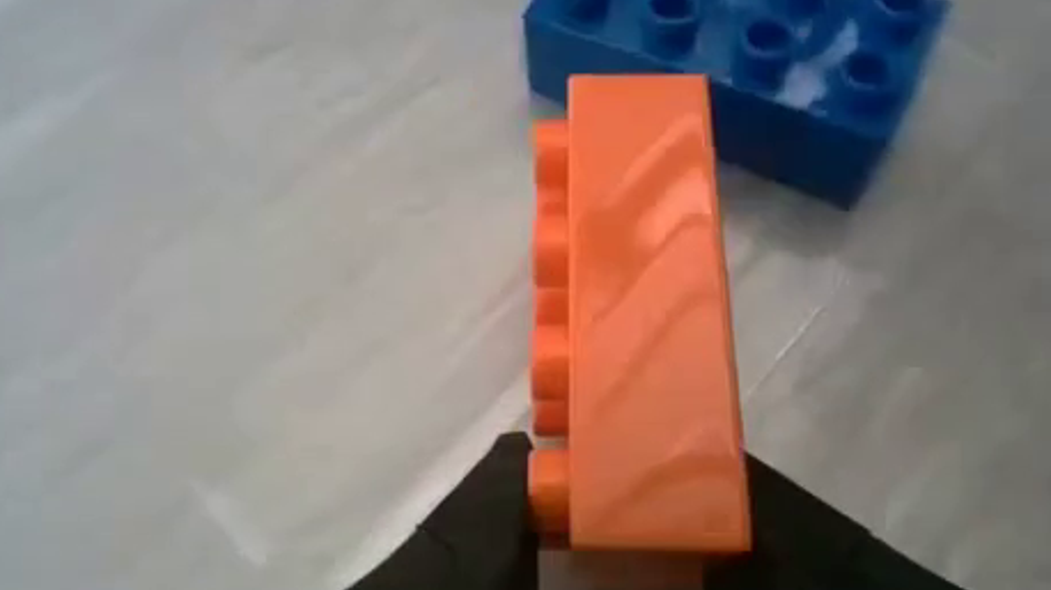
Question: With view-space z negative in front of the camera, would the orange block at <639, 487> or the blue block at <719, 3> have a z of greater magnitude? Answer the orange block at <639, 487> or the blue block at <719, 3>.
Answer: the blue block

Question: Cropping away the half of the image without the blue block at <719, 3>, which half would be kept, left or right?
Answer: right

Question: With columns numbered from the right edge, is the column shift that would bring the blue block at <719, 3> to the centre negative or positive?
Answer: positive

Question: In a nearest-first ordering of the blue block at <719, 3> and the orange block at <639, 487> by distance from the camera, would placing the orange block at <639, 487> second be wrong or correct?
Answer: wrong

